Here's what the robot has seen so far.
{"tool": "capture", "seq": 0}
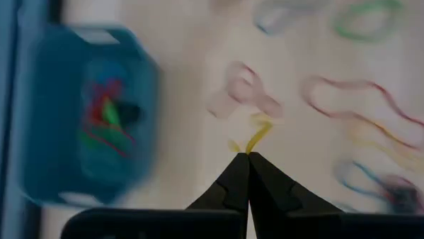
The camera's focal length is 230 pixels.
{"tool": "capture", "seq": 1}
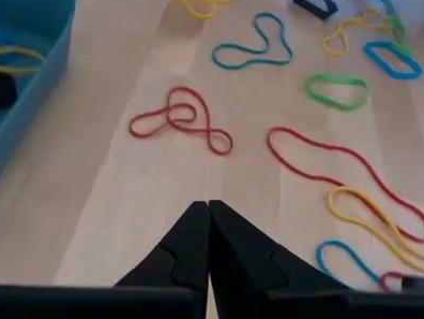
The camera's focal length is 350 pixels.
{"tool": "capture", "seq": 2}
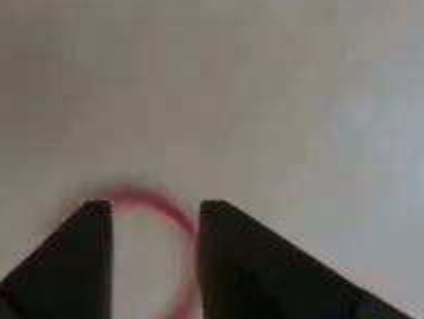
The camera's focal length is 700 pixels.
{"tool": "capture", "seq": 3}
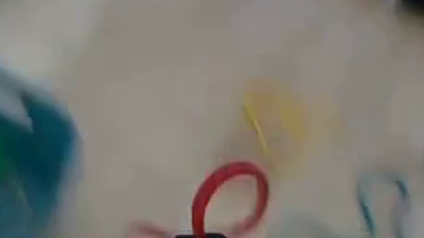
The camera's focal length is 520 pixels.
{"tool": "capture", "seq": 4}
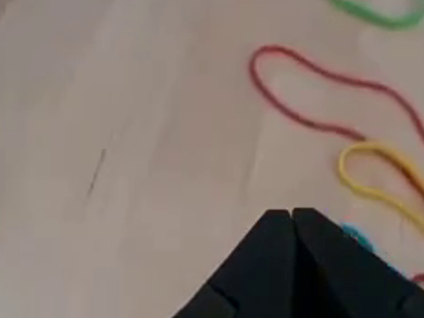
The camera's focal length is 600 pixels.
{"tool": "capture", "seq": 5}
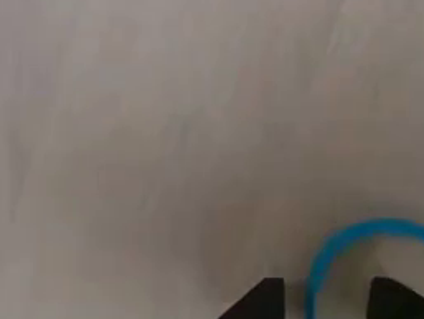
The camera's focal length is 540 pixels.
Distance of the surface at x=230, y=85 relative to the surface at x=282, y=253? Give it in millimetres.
35
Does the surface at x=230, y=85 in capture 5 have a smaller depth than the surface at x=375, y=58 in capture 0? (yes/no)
yes
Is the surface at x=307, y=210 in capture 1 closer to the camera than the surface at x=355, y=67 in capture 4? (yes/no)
yes
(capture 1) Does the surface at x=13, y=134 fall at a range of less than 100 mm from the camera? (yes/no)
no
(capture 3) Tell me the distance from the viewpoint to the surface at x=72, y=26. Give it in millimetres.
432
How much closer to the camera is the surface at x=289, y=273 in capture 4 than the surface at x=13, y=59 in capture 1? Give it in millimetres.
205
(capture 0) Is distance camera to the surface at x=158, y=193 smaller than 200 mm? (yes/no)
no
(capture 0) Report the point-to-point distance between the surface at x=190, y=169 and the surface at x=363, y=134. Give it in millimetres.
217
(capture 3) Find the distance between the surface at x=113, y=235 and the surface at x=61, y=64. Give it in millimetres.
154
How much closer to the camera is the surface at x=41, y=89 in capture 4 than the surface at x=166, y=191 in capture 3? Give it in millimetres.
78
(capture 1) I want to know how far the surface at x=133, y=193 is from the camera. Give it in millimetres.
252
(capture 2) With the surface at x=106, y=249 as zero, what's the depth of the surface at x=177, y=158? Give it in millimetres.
44
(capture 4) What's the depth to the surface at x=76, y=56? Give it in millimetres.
293
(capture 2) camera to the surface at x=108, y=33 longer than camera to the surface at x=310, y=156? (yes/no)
no
